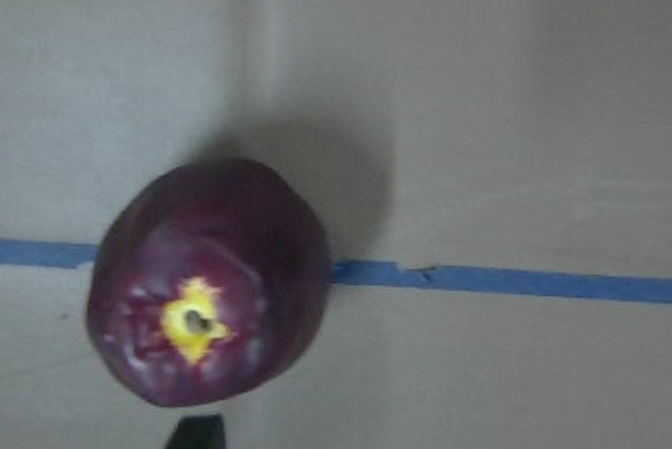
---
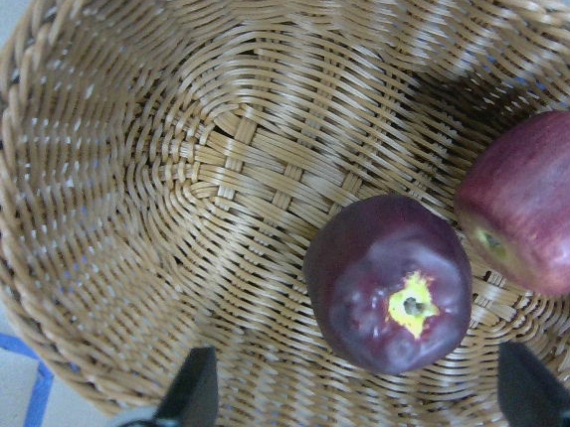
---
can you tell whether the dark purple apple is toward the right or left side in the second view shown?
right
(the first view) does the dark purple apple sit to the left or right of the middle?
left
